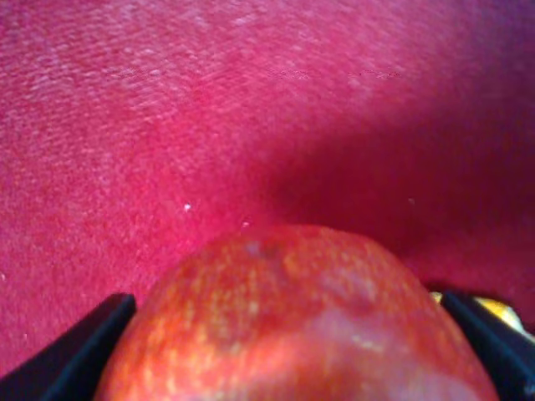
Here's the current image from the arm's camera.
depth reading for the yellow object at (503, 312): 22.3 centimeters
